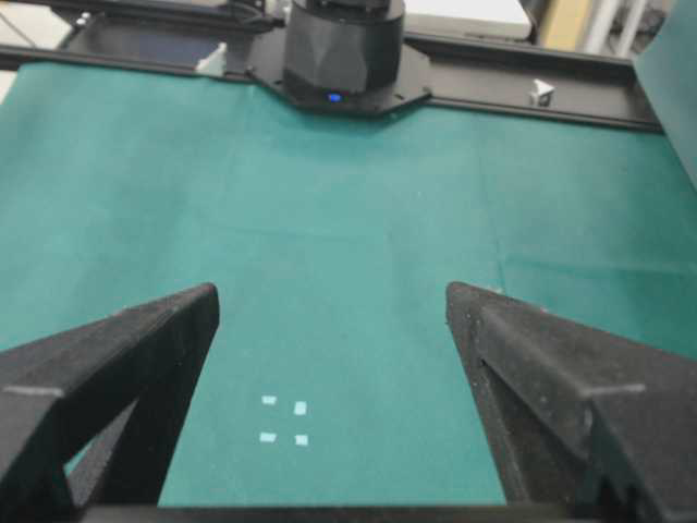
### am i right that the surface at <139, 148> is further from camera than the surface at <395, 330>
Return a boolean.
true

### Which has the larger distance to the camera, the surface at <533, 136> or the surface at <172, 182>?
Looks like the surface at <533, 136>.

### From this vantage point, how far off is the surface at <520, 142>?
66.9 cm, roughly.

### Need to know if the surface at <668, 247> is further from the camera than the surface at <474, 60>. Return a boolean.
false

